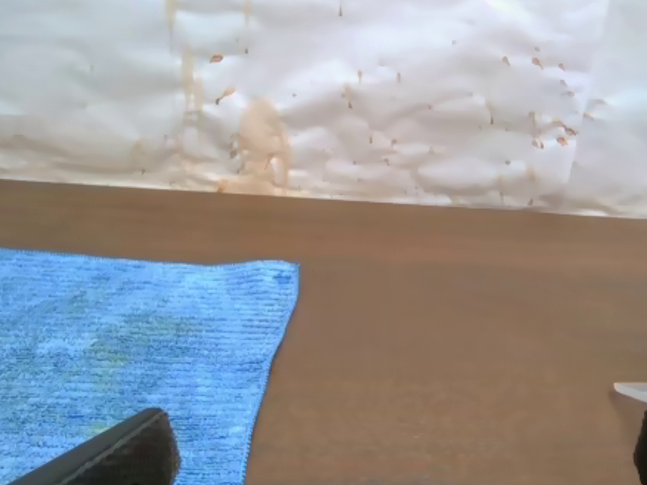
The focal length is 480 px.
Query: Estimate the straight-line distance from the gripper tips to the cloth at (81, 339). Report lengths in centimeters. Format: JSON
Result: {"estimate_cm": 34.2}
